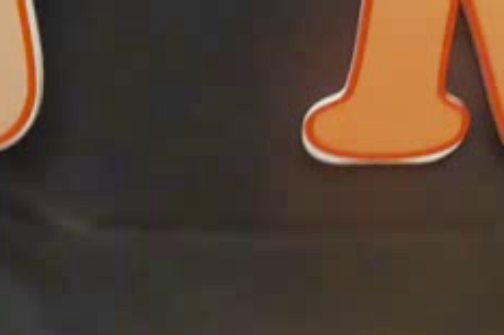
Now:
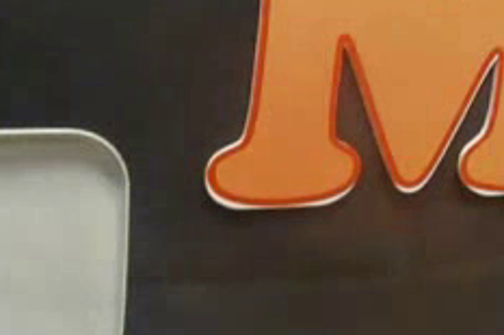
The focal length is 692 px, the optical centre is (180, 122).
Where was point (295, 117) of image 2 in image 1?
[401, 70]
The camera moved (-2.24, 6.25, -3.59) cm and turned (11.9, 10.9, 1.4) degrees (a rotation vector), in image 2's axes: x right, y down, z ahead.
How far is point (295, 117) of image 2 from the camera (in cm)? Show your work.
In image 1: (401, 70)
Lens distortion: too large to triangulate
Depth ~ 53.1 cm
